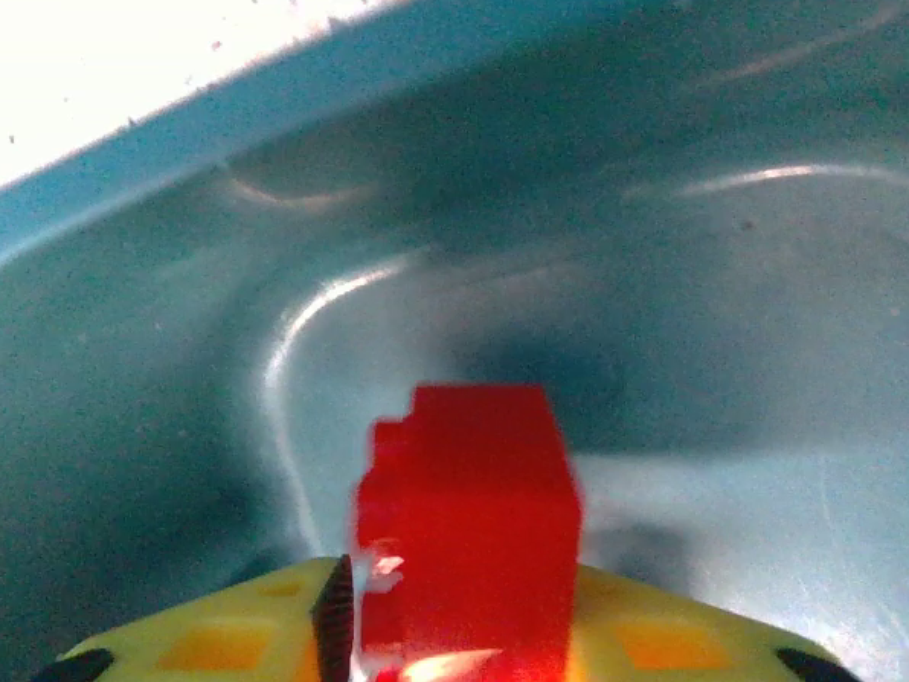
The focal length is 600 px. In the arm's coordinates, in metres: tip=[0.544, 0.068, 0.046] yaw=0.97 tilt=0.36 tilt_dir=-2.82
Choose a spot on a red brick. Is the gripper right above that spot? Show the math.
Red brick: at (465, 496)
Spot straight below the gripper: (438, 586)
Error right in the image ≈ 0.010 m
Error up in the image ≈ 0.026 m
Image right, in the arm's axes = (cos(yaw), sin(yaw)) = (cos(0.97), sin(0.97)) = (0.565, 0.825)
Image up, in the arm's axes = (-sin(yaw), cos(yaw)) = (-0.825, 0.565)
Move = error right × image right + error up × image up = 0.010 × (0.565, 0.825) + 0.026 × (-0.825, 0.565) = (-0.016, 0.023) m
New position = tip + move = (0.544, 0.068) + (-0.016, 0.023) = (0.528, 0.091) m
Distance to move = √((-0.016)² + 0.023²) = 0.028 m
Lined up (within 0.02 m)? 0.028 ≥ 0.02, so no
